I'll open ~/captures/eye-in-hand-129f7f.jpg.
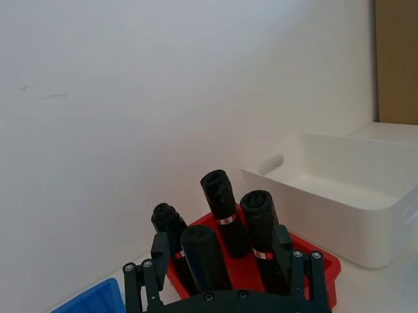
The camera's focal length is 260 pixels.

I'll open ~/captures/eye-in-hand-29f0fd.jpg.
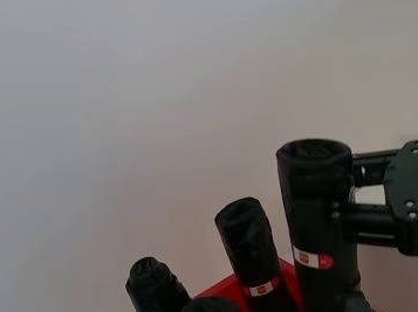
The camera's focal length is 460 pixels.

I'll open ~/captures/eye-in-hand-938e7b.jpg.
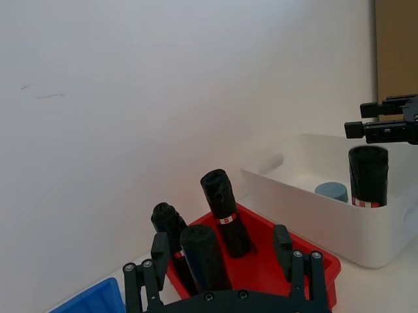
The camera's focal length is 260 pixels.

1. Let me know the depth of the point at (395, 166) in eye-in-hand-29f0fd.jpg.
265 mm.
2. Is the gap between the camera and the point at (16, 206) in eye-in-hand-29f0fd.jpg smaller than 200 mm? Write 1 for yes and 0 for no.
0
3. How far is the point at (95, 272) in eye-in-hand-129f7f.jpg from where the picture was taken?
494 mm.
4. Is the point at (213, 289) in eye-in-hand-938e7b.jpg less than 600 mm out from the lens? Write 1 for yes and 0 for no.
1
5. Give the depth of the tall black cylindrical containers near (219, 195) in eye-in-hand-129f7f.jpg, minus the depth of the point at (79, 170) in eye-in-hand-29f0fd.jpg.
-99 mm.
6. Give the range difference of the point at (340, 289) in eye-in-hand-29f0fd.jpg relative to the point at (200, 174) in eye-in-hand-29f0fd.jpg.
-248 mm.
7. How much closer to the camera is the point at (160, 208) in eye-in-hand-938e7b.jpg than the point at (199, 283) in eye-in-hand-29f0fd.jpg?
210 mm.
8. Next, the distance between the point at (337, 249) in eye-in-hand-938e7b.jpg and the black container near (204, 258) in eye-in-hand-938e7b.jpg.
227 mm.
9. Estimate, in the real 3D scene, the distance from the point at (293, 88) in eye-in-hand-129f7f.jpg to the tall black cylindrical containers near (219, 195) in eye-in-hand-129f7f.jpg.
402 mm.
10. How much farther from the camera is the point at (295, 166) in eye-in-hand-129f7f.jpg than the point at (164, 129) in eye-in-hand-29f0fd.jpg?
99 mm.
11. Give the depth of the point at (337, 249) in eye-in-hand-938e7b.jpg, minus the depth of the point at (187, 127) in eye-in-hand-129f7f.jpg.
-152 mm.
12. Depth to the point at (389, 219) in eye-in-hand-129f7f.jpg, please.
315 mm.
